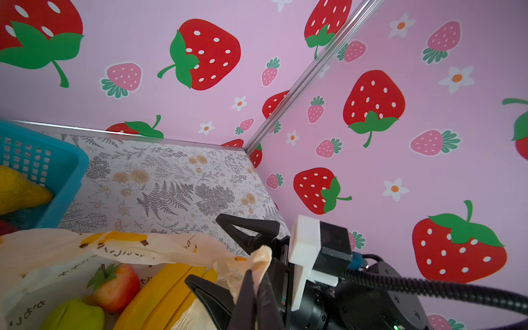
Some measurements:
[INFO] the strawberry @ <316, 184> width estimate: 158 mm
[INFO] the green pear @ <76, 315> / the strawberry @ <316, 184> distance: 683 mm
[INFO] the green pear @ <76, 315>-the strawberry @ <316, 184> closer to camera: The green pear
